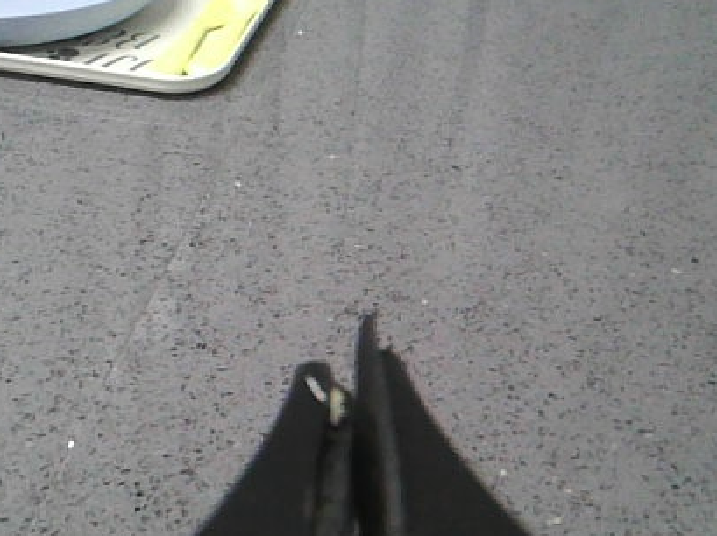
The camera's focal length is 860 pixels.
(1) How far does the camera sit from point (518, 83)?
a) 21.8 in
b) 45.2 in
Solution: a
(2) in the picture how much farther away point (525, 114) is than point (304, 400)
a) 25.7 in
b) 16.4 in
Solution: b
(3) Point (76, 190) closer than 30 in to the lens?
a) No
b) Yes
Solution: b
